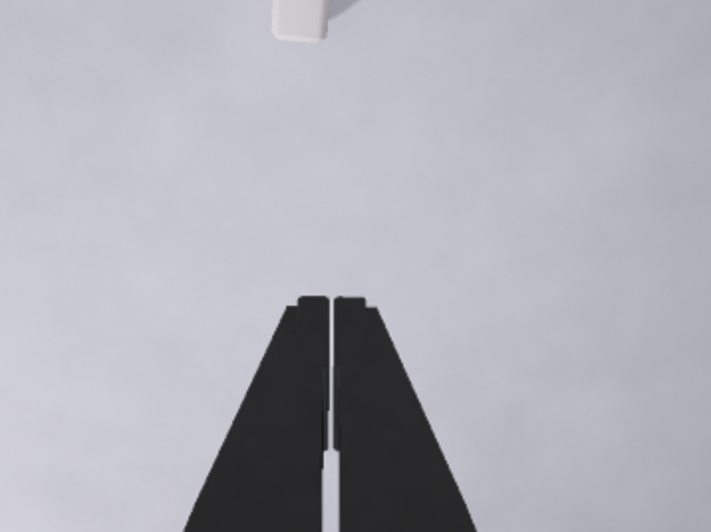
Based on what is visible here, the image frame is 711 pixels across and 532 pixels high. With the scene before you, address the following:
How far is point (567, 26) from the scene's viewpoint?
1.038ft

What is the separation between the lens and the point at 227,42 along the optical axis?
318 millimetres

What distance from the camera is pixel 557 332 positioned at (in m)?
0.410

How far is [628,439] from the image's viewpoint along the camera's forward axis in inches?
17.96

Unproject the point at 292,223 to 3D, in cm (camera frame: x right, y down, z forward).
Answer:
(-3.2, -2.2, 37.0)

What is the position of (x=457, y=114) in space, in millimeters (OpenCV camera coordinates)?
(48, -71, 338)

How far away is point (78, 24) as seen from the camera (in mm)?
313

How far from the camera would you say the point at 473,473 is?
1.549 feet

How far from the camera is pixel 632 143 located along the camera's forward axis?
1.140 ft

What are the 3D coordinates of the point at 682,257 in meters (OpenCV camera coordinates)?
(0.169, -0.005, 0.383)

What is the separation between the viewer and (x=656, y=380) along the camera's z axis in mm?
430

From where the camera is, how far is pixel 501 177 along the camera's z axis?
1.170ft
